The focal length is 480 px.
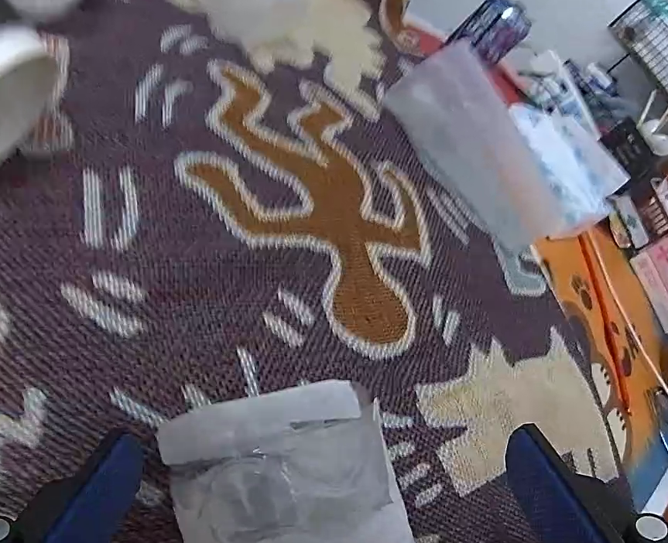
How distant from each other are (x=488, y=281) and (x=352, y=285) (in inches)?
5.13

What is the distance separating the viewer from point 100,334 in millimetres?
158

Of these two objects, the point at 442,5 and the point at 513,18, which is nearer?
the point at 513,18

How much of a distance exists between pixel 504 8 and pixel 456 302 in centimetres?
38.9

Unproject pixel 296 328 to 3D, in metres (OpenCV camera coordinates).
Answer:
(-0.017, 0.025, 0.212)

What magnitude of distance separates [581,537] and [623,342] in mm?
485

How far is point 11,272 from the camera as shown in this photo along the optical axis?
147mm

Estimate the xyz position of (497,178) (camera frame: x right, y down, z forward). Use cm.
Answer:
(12.1, -7.0, 33.6)

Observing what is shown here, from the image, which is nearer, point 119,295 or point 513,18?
point 119,295

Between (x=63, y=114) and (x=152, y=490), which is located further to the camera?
(x=63, y=114)

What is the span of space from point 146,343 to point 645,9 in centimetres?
89.5

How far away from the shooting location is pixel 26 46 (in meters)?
0.126

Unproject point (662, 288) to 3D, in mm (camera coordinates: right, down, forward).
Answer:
(496, 17, 595)

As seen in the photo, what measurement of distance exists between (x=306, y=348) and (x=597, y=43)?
1.001 metres

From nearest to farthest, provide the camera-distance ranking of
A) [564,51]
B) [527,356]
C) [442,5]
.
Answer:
1. [527,356]
2. [564,51]
3. [442,5]

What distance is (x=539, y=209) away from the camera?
333 millimetres

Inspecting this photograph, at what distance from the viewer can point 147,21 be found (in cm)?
26.0

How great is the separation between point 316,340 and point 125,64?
0.604 feet

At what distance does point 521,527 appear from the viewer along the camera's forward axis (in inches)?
9.11

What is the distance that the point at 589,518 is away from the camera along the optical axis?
2.83 inches

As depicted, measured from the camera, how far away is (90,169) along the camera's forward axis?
0.616 ft

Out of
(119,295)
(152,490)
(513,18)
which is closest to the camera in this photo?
(152,490)

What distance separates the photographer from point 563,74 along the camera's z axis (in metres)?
0.687
